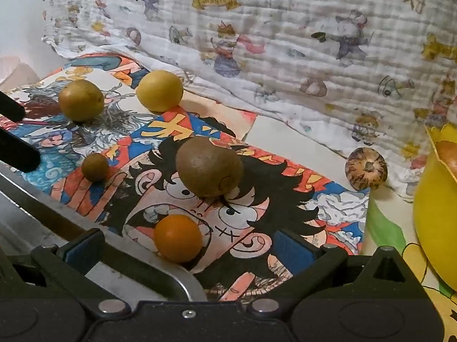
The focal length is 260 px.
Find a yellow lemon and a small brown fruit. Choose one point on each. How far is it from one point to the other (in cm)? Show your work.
Yellow lemon: at (159, 90), depth ≈ 32.1 cm
Small brown fruit: at (94, 167), depth ≈ 22.9 cm
Difference across the image ≈ 10.9 cm
Depth difference = 32.1 - 22.9 = 9.2 cm
Straight-line distance = √(difference across the image² + depth difference²) = √(10.9² + 9.2²) = 14.3 cm
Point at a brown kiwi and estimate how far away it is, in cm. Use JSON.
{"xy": [209, 167], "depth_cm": 21.4}
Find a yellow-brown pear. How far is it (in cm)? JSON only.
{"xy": [80, 100], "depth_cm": 28.8}
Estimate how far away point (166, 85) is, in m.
0.320
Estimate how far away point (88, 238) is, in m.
0.101
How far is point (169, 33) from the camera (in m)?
0.380
